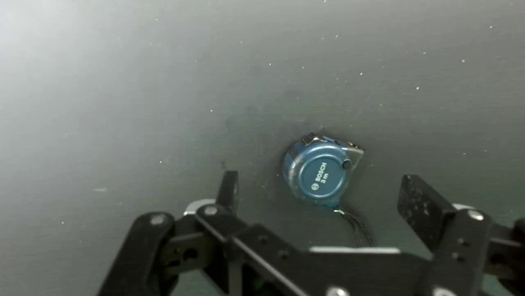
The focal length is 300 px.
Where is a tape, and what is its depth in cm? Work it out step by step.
Pixel: (322, 172)
Endpoints: (286, 151), (348, 182)
Apparent span = sqrt((348 - 286)**2 + (182 - 151)**2) = 69 px
Actual span ~ 6.0 cm
Depth = focal length * actual span / apparent span = 300 * 6.0 / 69 = 26.1 cm
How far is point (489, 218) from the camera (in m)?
0.116
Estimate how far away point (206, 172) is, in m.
0.287
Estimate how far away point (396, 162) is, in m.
0.302
